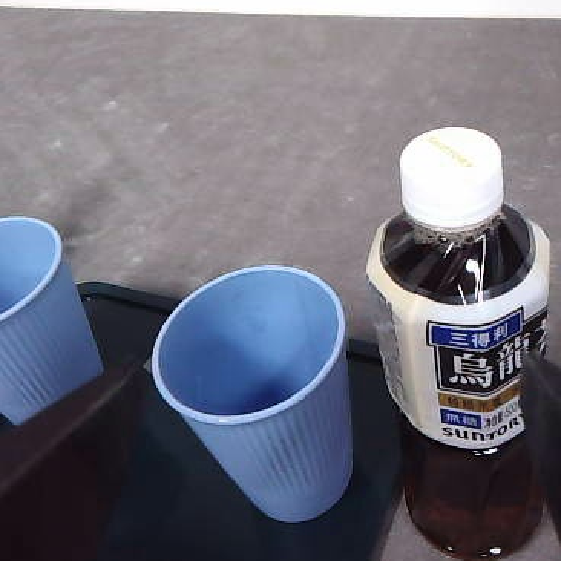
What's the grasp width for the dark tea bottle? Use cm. 5.6 cm
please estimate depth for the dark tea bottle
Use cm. 21.4 cm
